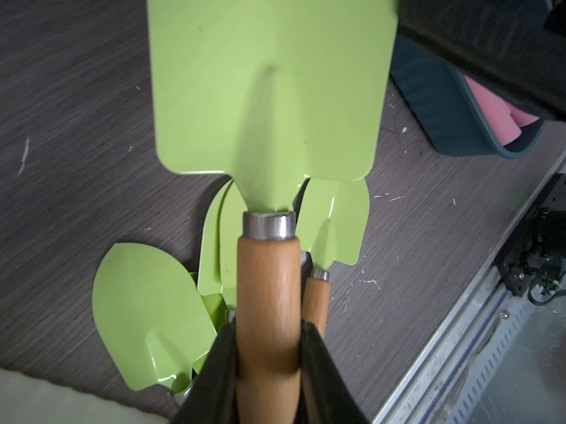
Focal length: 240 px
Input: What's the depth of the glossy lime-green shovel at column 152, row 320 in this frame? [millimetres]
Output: Approximately 165 millimetres.
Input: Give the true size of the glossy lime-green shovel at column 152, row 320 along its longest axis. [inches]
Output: Approximately 4.2 inches.
